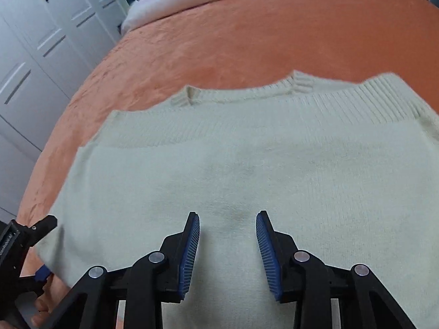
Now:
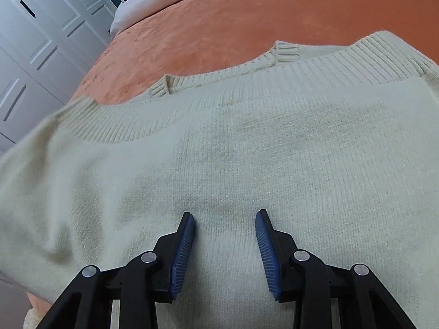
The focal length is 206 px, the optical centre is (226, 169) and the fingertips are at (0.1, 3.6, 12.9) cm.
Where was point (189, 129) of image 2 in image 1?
[215, 144]
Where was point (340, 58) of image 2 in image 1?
[349, 95]
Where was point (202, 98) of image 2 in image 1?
[226, 117]
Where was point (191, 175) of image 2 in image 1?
[215, 184]
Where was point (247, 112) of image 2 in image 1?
[269, 136]
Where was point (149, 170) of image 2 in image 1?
[177, 175]
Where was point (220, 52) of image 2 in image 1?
[238, 71]
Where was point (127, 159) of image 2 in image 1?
[152, 162]
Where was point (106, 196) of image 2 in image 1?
[131, 194]
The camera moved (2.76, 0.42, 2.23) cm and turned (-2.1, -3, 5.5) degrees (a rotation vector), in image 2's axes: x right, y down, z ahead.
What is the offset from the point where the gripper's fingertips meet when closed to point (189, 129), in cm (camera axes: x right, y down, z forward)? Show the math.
Match in image 1: (215, 144)
Lens distortion: small
Without the rotation = (215, 144) rotated by (2.1, 3, -5.5) degrees = (223, 137)
Disparity in x = 223 − 189 = 34 px
Pixels from centre = 223 − 226 = -3 px
Depth = (focal length × move right − pixels from centre × move ahead) ÷ disparity = (206 × 2.76 − (-3) × 2.23) ÷ 34 = (568.56 − (-6.69)) ÷ 34 = 575.25 ÷ 34 = 16.9 cm
Right of the camera = (x − centre x) × depth ÷ focal length = (189 − 226) × 16.9 ÷ 206 = -3.0 cm
Down from the camera = (y − centre y) × depth ÷ focal length = (129 − 169) × 16.9 ÷ 206 = -3.3 cm
From the fingertips = (right, down, depth) − fingertips = (-3.0, -3.3, 16.9) − (0.1, 3.6, 12.9) = (-3.1, -6.9, 4.0) cm
Between the fingers? no
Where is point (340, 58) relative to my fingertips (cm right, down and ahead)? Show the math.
Match in image 1: (349, 95)
Lens distortion: large, but it mostly cancels out here
Without the rotation = (349, 95) rotated by (2.1, 3, -5.5) degrees = (358, 71)
Disparity in x = 358 − 340 = 18 px
Pixels from centre = 358 − 226 = 132 px
Depth = (focal length × move right − pixels from centre × move ahead) ÷ disparity = (206 × 2.76 − 132 × 2.23) ÷ 18 = (568.56 − 294.36) ÷ 18 = 274.2 ÷ 18 = 15.2 cm
Right of the camera ≈ 10.8 cm
Down from the camera ≈ -10.5 cm
From the fingertips = (right, down, depth) − fingertips = (10.8, -10.5, 15.2) − (0.1, 3.6, 12.9) = (10.7, -14.1, 2.3) cm
Between the fingers? no
